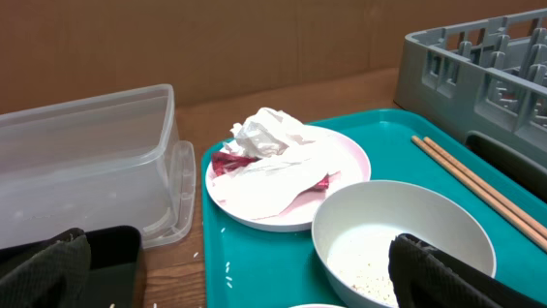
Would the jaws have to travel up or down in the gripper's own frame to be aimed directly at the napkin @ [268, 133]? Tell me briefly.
Move the gripper down.
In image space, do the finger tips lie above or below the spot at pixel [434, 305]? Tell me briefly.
The finger tips appear above the spot at pixel [434, 305] in the picture.
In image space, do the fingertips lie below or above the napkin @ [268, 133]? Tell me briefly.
The fingertips appear below the napkin @ [268, 133] in the image.
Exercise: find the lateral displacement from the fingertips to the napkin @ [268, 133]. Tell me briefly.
Close to 30 millimetres right.
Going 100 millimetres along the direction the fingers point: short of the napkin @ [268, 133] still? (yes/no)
yes
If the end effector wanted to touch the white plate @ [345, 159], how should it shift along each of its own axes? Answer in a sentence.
It's 123 millimetres right, 118 millimetres down and 251 millimetres forward in the gripper's frame.
